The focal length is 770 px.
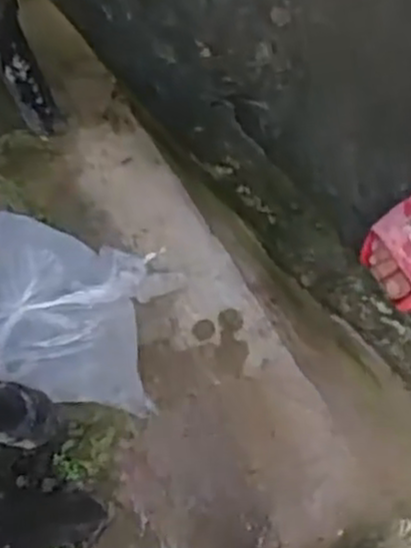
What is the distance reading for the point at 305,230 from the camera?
85.7 centimetres

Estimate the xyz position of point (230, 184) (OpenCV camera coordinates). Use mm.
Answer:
(28, -97, 870)

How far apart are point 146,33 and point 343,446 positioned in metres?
0.64

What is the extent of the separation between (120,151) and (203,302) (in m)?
0.14

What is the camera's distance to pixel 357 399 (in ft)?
2.04

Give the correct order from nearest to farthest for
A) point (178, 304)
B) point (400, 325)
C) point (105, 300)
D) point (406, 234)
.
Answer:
point (105, 300) < point (178, 304) < point (400, 325) < point (406, 234)

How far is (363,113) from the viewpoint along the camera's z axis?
1.03m

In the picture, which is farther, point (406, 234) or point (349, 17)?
point (349, 17)

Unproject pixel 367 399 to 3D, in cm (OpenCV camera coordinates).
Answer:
(13.6, 10.5, 63.6)

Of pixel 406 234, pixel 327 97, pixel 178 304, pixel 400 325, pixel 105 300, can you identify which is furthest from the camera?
pixel 327 97

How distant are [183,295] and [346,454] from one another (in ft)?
0.55

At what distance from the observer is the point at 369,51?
42.43 inches

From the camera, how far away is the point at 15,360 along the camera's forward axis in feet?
1.65

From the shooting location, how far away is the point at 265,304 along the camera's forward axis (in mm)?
600

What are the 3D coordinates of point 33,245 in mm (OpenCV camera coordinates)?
(-117, -18, 537)

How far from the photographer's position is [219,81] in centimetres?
102.3

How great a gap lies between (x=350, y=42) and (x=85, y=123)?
0.56 meters

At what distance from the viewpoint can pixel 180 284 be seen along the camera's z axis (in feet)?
1.85

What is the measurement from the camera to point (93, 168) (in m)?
0.62

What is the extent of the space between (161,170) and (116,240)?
0.243 ft

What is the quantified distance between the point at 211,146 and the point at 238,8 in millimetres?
305

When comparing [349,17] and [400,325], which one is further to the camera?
[349,17]

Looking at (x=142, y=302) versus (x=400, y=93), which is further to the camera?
(x=400, y=93)
